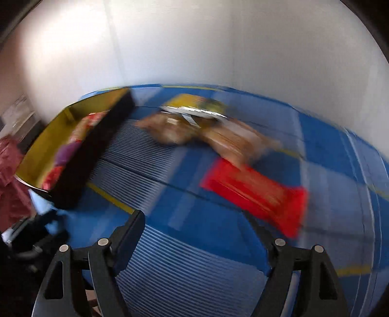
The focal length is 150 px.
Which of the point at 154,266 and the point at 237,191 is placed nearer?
the point at 154,266

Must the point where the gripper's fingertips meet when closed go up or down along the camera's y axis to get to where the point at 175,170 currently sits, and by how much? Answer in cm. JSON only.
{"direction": "up", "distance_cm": 3.6}

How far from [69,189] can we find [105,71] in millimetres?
537

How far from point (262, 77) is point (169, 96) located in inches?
9.43

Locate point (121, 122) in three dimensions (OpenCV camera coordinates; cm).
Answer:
(-13.8, -9.4, 26.3)

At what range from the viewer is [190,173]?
178 millimetres

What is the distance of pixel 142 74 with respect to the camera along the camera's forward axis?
404mm

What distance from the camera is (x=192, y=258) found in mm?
119

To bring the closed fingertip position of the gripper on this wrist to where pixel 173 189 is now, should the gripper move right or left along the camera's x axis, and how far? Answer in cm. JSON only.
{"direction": "left", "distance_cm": 2.1}

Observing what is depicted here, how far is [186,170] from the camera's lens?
0.597ft

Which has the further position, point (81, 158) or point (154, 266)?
point (81, 158)

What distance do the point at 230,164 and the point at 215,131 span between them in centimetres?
5.2

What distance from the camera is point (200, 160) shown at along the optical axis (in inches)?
7.44

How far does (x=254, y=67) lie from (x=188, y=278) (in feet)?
1.368

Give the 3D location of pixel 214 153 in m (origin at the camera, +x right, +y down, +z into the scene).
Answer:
(0.030, -0.022, 0.194)

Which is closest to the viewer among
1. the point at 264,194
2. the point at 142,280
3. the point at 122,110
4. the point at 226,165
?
the point at 142,280

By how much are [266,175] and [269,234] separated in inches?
4.19

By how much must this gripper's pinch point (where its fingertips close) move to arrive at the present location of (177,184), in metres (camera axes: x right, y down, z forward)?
(-0.017, -0.020, 0.040)

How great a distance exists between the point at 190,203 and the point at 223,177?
0.142ft

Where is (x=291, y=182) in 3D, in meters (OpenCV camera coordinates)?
(0.124, 0.016, 0.155)

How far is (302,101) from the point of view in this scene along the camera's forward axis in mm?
279

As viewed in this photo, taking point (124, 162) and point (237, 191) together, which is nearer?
point (237, 191)

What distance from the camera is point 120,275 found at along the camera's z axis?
0.108 m

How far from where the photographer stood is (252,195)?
0.449 feet

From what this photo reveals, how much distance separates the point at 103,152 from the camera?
220 mm

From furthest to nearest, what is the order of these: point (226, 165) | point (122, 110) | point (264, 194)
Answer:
1. point (122, 110)
2. point (226, 165)
3. point (264, 194)

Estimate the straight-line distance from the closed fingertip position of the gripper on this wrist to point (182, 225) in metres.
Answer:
0.023
